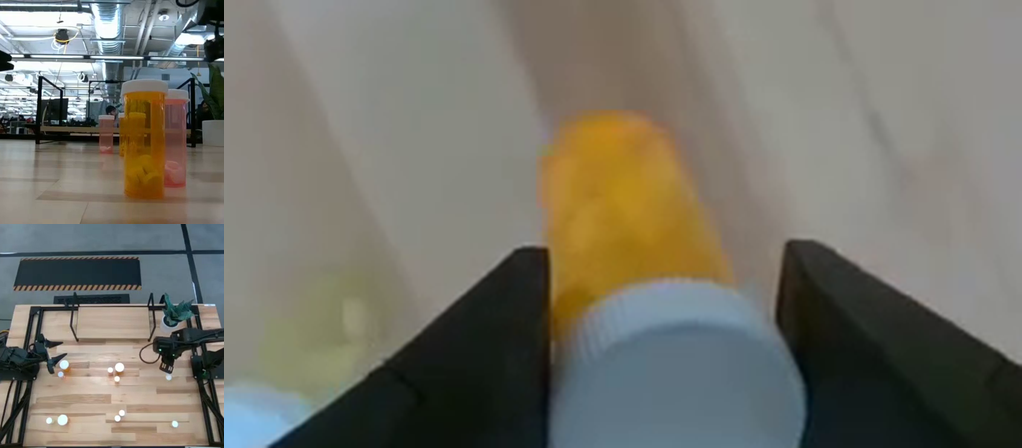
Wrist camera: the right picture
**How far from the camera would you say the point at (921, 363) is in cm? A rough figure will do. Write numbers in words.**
eight centimetres

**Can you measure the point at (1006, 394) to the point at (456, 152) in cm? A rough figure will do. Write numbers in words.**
fifteen centimetres

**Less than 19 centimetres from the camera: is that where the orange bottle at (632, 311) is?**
yes

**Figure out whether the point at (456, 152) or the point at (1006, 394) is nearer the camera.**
the point at (1006, 394)

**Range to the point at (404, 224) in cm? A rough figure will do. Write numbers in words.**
twenty-one centimetres

